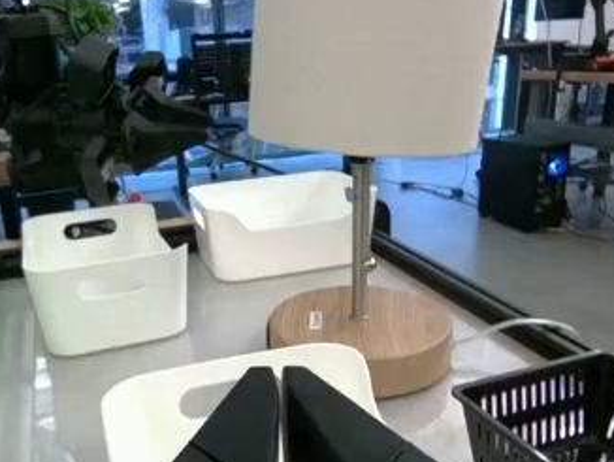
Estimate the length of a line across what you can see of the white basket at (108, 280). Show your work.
Physical span ~ 12.9 cm
Edge pixels: (30, 292), (187, 260)
Span in pixels = sqrt((187 - 30)**2 + (292 - 260)**2) = 160 px
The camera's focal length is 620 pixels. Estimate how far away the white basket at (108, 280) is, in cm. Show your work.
Distance = focal length * physical span / span in pixels = 620 * 12.9 / 160 = 50.0 cm
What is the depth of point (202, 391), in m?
0.321
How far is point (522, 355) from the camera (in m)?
0.466
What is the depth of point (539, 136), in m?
3.692
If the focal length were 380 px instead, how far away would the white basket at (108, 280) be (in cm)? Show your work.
Distance = focal length * physical span / span in pixels = 380 * 12.9 / 160 = 30.6 cm
